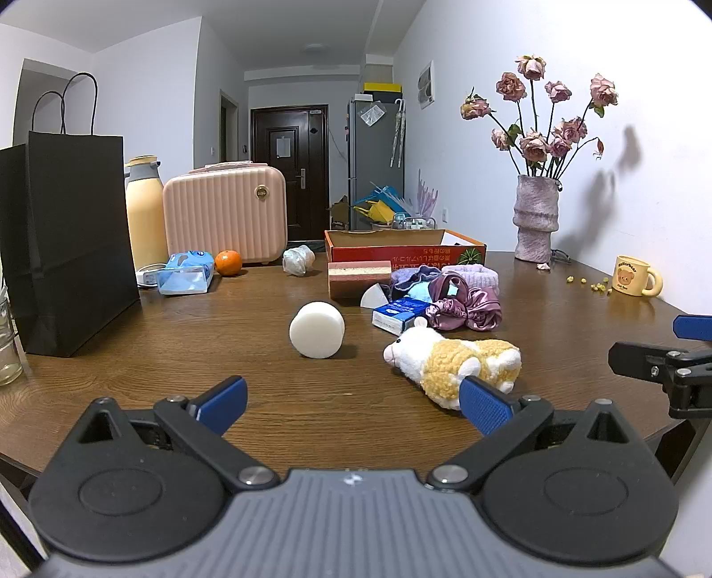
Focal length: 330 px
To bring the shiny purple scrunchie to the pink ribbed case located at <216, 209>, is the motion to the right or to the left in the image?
left
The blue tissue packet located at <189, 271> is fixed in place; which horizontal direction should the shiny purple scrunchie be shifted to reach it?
left
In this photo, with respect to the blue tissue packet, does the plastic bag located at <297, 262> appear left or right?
right
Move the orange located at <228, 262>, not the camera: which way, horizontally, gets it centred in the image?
right
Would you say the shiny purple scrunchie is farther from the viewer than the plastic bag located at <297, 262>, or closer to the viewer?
closer
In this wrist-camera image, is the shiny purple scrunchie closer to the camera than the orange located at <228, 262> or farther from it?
closer
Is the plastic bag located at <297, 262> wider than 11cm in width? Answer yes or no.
no
